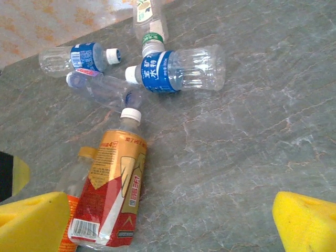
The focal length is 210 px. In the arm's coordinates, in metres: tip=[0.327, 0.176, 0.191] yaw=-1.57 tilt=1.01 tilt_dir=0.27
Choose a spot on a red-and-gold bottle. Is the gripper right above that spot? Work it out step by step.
Red-and-gold bottle: at (112, 194)
Spot straight below the gripper: (230, 221)
Error right in the picture ≈ -0.123 m
Error up in the picture ≈ 0.029 m
Picture right, in the arm's axes = (cos(yaw), sin(yaw)) = (cos(-1.57), sin(-1.57)) = (0.001, -1.000)
Picture up, in the arm's axes = (-sin(yaw), cos(yaw)) = (1.000, 0.001)
Move = error right × picture right + error up × picture up = -0.123 × (0.001, -1.000) + 0.029 × (1.000, 0.001) = (0.029, 0.123) m
Target = tip + move = (0.327, 0.176) + (0.029, 0.123) = (0.356, 0.299) m
Length of the move = √(0.029² + 0.123²) = 0.126 m
Lined up (within 0.02 m)? 0.126 ≥ 0.02, so no
